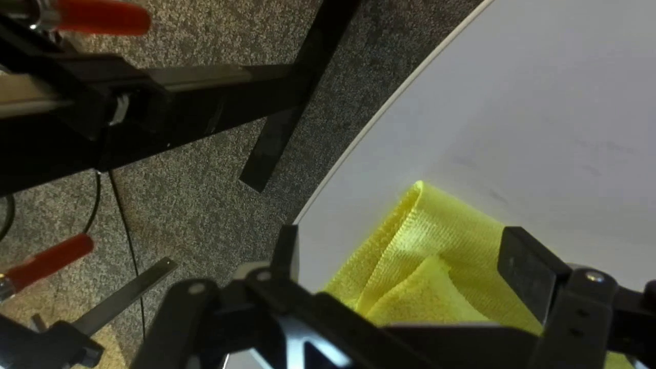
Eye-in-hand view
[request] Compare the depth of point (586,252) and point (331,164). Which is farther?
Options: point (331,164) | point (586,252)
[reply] point (331,164)
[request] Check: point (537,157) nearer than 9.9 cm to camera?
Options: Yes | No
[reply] No
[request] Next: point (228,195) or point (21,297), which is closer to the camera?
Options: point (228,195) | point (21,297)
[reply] point (228,195)
